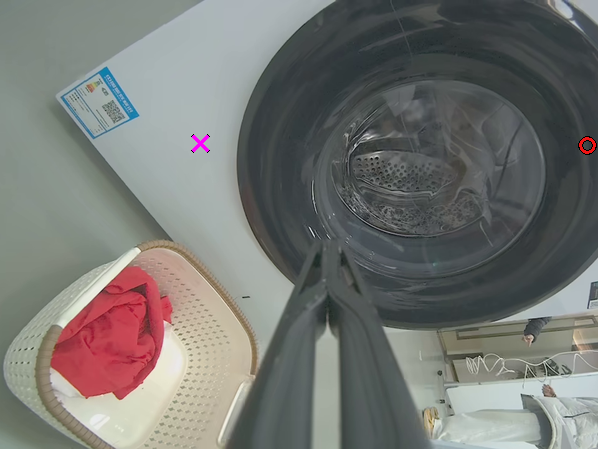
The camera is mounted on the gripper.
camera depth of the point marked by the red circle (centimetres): 28.6
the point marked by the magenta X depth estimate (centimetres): 43.1
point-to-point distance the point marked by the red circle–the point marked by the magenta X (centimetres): 45.7
